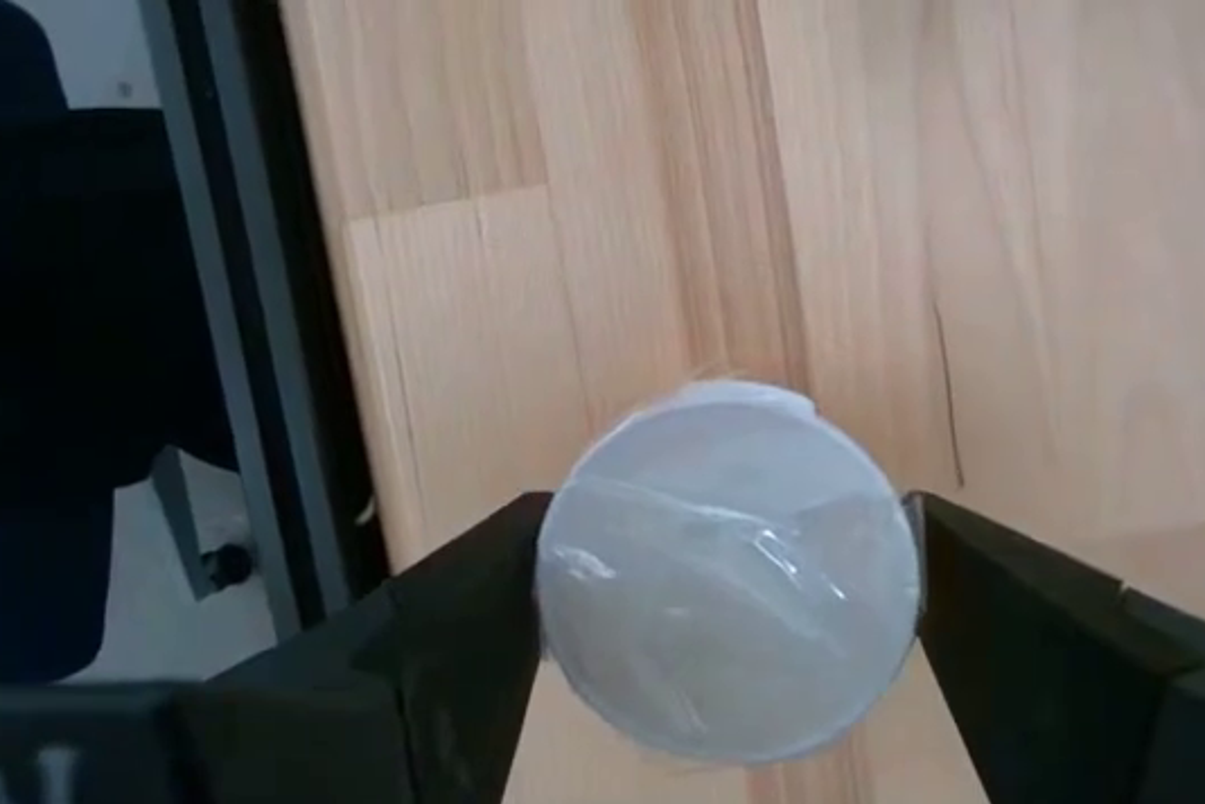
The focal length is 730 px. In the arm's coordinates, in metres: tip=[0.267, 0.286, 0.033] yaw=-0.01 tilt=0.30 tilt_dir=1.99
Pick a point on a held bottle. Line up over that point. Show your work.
Held bottle: pixel (729, 577)
Where the gripper would land: (740, 531)
Gap right in the image ≈ 0.000 m
Gap up in the image ≈ 0.000 m
Image right, in the arm's axes = (cos(yaw), sin(yaw)) = (cos(-0.01), sin(-0.01)) = (1.000, -0.010)
Image up, in the arm's axes = (-sin(yaw), cos(yaw)) = (0.010, 1.000)
Move = gap right · image right + gap up · image up = 0.000 · (1.000, -0.010) + 0.000 · (0.010, 1.000) = (0.000, 0.000) m
New position = tip + move = (0.267, 0.286) + (0.000, 0.000) = (0.267, 0.286) m
Length of the move = √(0.000² + 0.000²) = 0.000 m
Lined up already (within 0.02 m)? 0.000 < 0.02, so yes
